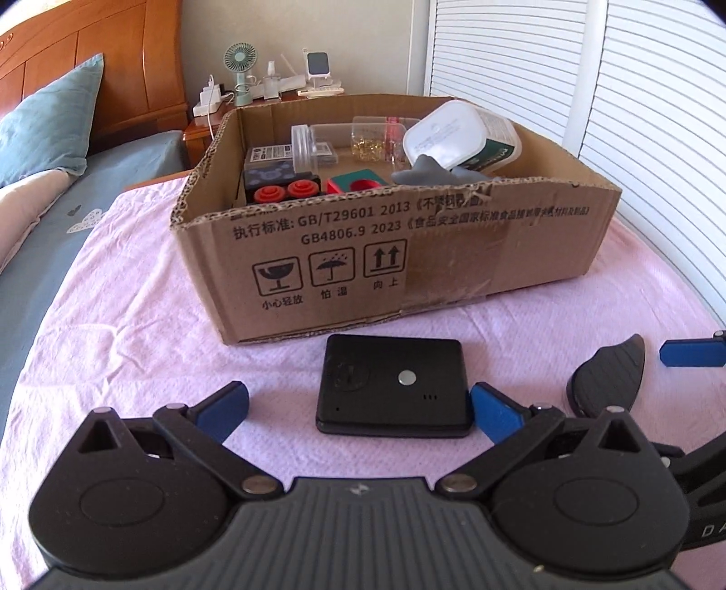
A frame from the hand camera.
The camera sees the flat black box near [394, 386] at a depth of 14.8 centimetres.
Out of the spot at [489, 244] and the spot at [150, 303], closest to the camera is the spot at [489, 244].
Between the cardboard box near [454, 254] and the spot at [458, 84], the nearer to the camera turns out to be the cardboard box near [454, 254].
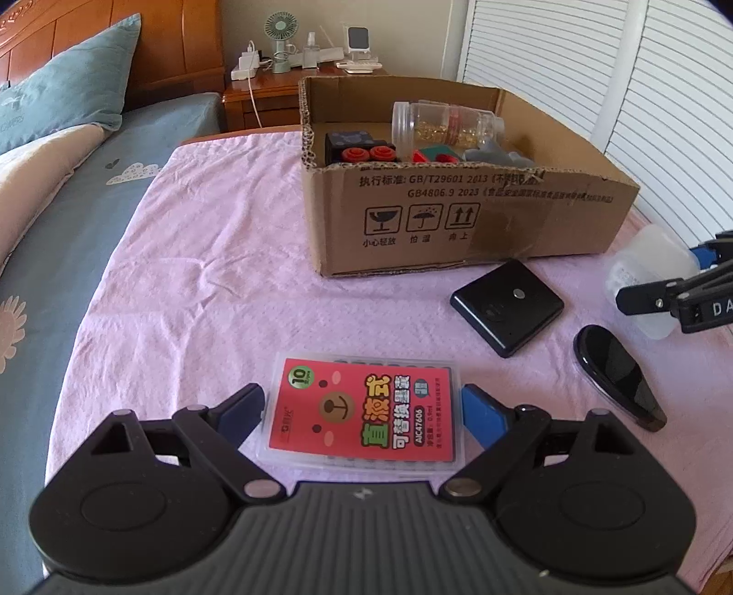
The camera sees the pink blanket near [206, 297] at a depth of 19.9 centimetres.
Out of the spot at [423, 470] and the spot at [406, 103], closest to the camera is the spot at [423, 470].
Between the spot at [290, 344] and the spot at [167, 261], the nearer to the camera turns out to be the spot at [290, 344].
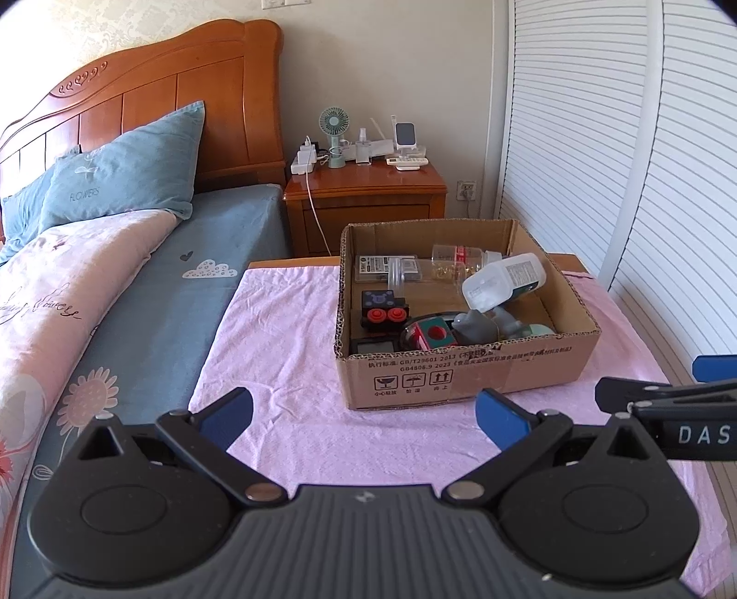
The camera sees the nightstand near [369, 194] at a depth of 94.5 centimetres.
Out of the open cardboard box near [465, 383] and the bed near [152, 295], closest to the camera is the open cardboard box.
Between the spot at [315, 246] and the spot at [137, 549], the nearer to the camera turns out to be the spot at [137, 549].
